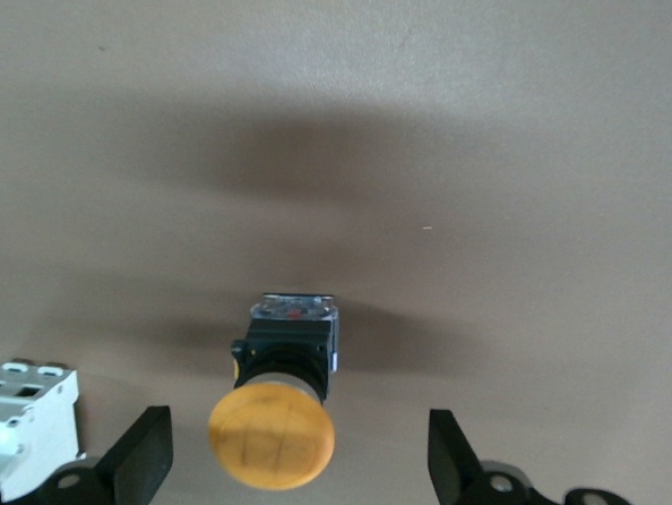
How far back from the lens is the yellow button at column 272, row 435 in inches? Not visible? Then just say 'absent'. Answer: 5.1 inches
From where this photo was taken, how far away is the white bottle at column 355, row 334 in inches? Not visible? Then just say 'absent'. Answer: absent
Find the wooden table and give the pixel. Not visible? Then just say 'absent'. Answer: absent
